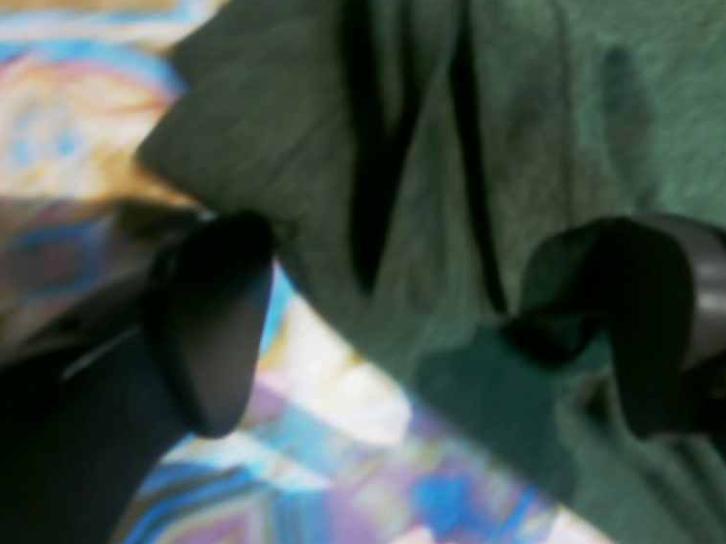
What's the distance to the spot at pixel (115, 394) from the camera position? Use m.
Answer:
0.07 metres
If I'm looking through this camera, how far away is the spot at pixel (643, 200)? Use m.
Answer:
0.13 metres
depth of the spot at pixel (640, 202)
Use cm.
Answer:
13 centimetres
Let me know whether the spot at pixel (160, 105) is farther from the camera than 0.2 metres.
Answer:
No
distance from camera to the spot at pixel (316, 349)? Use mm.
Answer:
121 millimetres
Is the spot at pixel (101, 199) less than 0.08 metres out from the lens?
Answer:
No
